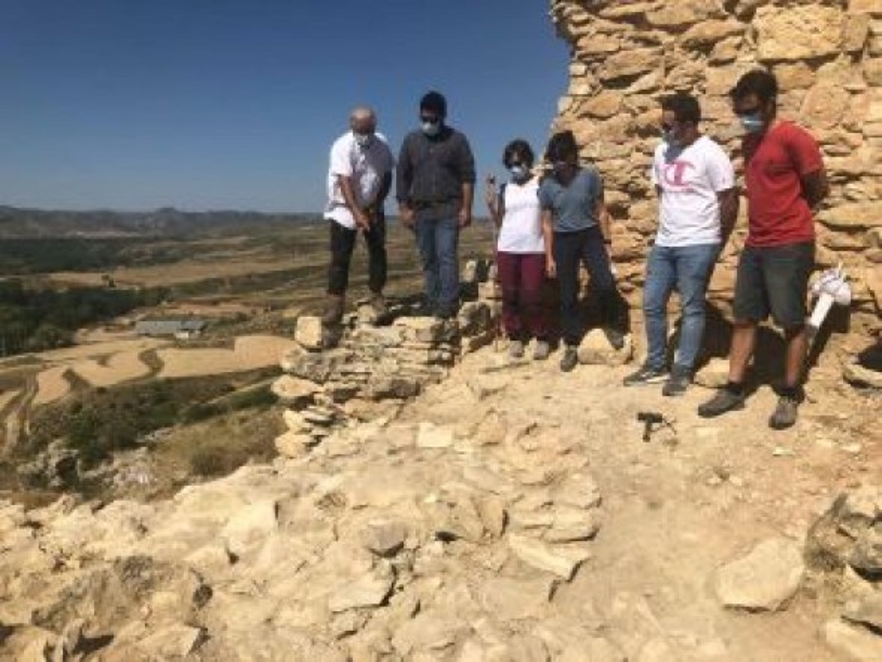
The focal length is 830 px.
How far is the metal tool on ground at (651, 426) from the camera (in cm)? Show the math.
Opposite edges: (642, 439), (673, 427)
Physical span: about 24.8 cm
Apparent span = sqrt((673 - 642)^2 + (439 - 427)^2) = 33 px
Depth = focal length * physical span / apparent span = 830 * 24.8 / 33 = 623.8 cm
